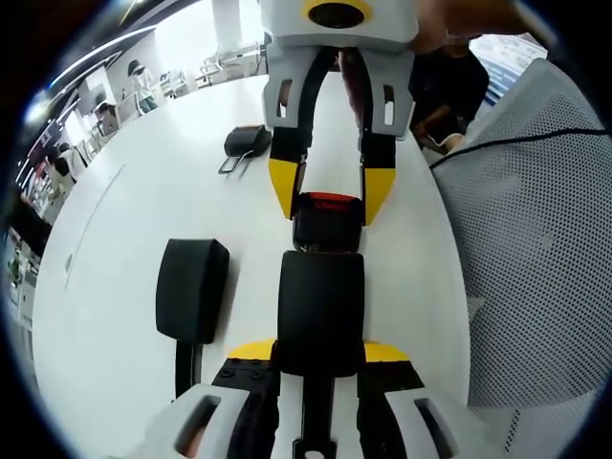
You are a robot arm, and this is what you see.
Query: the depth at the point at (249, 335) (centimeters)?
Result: ~12 cm
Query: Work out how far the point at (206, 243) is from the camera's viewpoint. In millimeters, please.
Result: ~126 mm
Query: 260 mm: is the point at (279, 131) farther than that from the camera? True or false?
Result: False
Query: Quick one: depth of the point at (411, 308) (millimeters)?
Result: ~130 mm
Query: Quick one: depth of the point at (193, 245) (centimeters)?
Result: ~12 cm
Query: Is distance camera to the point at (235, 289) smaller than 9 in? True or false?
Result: True
